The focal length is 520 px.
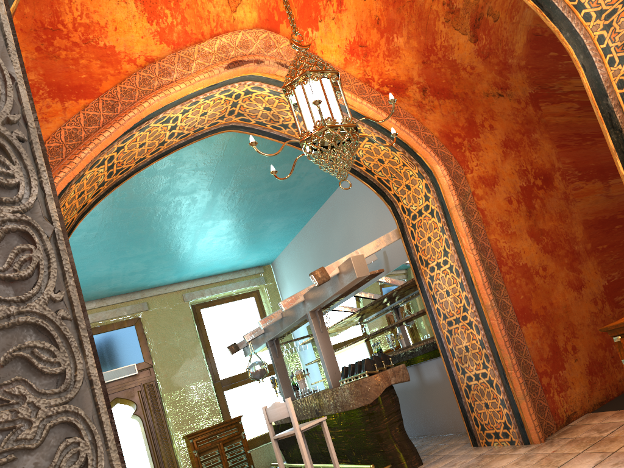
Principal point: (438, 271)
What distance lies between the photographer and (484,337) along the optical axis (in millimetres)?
5737

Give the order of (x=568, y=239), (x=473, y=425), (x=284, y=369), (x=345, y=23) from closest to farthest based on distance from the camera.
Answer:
(x=345, y=23) → (x=473, y=425) → (x=568, y=239) → (x=284, y=369)

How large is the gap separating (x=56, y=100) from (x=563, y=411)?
5.52m

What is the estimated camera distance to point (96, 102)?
4.11 m

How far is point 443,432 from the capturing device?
7883mm

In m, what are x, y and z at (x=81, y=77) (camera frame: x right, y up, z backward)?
(-2.85, 1.53, -4.11)

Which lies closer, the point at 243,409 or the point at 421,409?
the point at 421,409

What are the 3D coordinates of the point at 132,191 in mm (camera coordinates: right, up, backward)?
(-3864, 1012, -6555)

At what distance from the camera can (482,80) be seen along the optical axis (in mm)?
6616

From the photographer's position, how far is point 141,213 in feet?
23.9

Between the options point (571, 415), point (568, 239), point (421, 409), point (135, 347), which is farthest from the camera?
point (135, 347)

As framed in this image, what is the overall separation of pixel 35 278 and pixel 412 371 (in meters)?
7.58

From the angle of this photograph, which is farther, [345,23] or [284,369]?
[284,369]

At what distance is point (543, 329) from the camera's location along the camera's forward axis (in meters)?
5.95

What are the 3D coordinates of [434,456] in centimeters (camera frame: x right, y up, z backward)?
(1, -234, -653)

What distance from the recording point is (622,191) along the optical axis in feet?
24.8

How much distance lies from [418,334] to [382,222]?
1.84 metres

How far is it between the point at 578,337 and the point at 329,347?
11.0 ft

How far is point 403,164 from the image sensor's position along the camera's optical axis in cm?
603

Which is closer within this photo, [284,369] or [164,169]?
[164,169]

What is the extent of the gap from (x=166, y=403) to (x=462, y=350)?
24.8ft

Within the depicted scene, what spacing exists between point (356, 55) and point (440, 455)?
15.8 feet

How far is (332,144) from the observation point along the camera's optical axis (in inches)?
164
